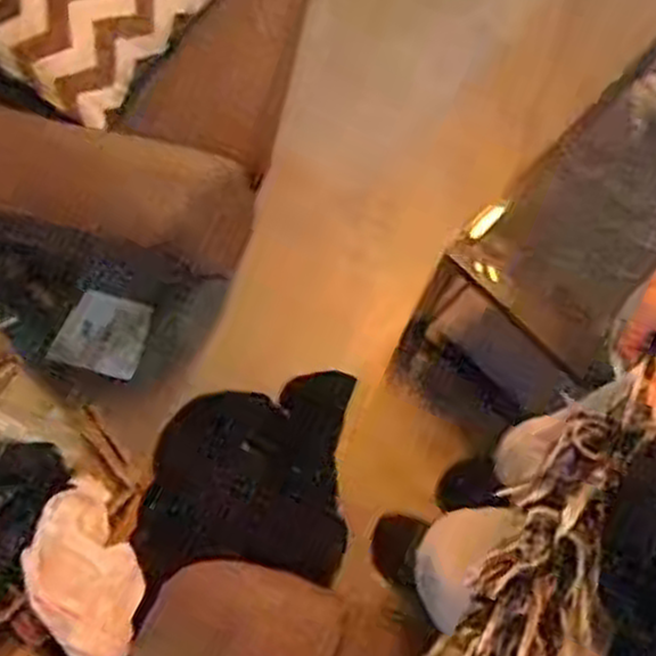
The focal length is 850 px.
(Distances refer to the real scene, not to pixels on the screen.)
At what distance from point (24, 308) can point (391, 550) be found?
0.75m

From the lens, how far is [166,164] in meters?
1.10

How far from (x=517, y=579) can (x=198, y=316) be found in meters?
1.07

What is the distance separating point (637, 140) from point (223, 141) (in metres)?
0.51

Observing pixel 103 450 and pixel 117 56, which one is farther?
pixel 103 450

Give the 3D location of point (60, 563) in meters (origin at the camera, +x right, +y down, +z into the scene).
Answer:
(-0.369, 0.323, 1.200)

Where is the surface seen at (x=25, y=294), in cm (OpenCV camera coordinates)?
(-52.2, -5.8, 146.2)

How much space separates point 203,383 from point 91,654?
497 millimetres

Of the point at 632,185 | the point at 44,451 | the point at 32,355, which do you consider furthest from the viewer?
the point at 32,355

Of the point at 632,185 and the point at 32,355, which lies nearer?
the point at 632,185

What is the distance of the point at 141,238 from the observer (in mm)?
1231

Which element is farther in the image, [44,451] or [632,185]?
[44,451]

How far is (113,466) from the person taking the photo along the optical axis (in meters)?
1.32

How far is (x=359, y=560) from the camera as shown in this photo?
1472 millimetres

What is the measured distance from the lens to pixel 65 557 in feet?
3.95

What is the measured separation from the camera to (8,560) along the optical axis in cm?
135.0

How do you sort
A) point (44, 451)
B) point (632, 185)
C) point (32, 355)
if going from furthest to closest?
point (32, 355) → point (44, 451) → point (632, 185)

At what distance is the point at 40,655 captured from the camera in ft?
4.30

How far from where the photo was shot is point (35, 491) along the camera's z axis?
130.9 centimetres

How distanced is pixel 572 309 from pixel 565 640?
50.5cm

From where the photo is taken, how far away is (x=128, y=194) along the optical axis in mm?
1183

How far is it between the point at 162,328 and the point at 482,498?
24.80 inches

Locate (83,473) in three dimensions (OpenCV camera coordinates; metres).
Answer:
(-0.364, 0.215, 1.283)
